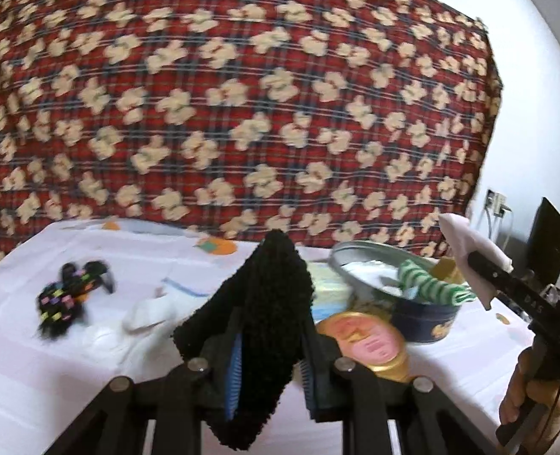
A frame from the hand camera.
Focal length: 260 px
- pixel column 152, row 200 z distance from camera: 0.499 metres
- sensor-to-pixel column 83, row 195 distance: 0.467 metres
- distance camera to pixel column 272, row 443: 0.157 metres
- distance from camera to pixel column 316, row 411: 0.059 metres
